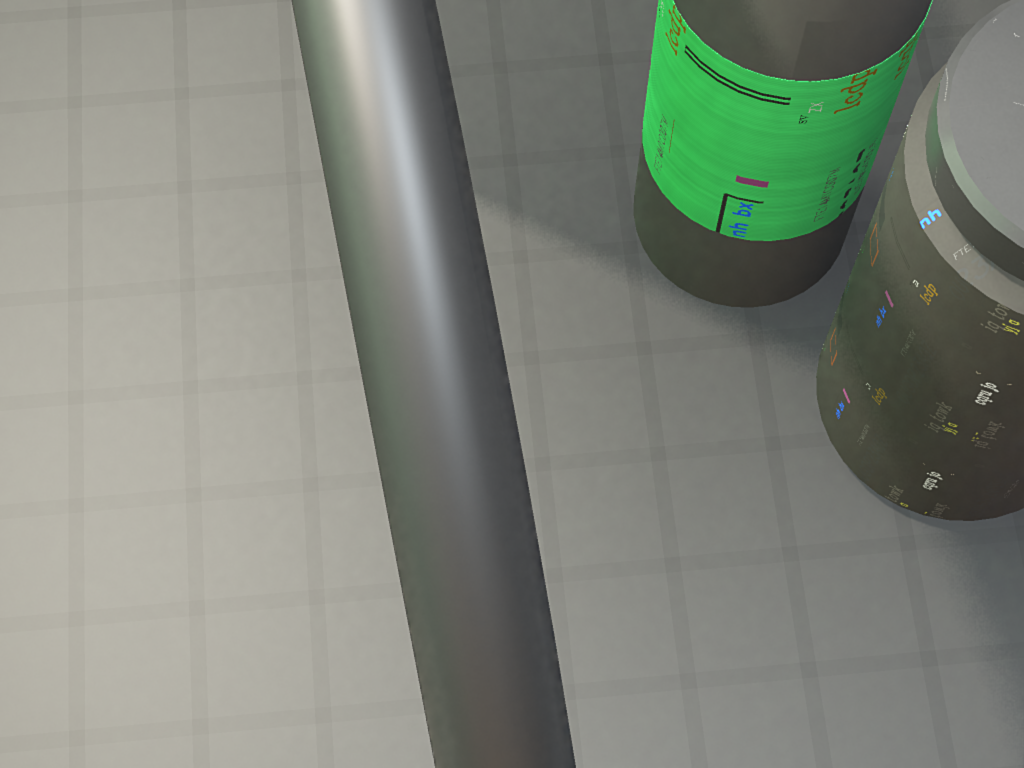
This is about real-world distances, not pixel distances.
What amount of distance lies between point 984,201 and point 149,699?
24.0cm

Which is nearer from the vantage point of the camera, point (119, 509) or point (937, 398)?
point (937, 398)

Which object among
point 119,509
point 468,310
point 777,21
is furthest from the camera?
point 119,509

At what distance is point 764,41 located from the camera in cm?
38.7

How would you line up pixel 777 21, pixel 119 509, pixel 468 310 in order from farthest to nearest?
pixel 119 509, pixel 777 21, pixel 468 310

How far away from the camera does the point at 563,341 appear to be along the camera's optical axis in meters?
0.500

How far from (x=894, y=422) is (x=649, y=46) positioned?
0.154 metres

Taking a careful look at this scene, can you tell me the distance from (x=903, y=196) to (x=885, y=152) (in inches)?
5.78

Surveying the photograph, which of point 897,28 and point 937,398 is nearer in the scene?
point 897,28

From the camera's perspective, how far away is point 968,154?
14.03 inches

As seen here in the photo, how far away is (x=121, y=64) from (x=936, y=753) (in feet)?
0.970

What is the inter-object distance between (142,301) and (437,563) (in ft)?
1.119

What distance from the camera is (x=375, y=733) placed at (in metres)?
0.458

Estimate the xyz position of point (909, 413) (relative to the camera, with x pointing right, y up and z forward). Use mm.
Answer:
(93, -7, 429)

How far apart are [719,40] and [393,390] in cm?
23.7

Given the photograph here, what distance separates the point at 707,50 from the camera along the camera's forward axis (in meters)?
0.402

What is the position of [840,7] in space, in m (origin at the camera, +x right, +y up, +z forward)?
(0.067, 0.076, 0.374)

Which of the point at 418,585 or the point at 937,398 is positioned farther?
the point at 937,398

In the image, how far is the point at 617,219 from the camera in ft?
1.686

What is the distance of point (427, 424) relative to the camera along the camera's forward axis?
177 millimetres

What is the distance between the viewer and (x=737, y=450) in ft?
1.599

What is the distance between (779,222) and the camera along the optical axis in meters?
0.458

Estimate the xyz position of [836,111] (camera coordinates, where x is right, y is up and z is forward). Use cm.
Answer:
(7.2, 6.1, 41.1)
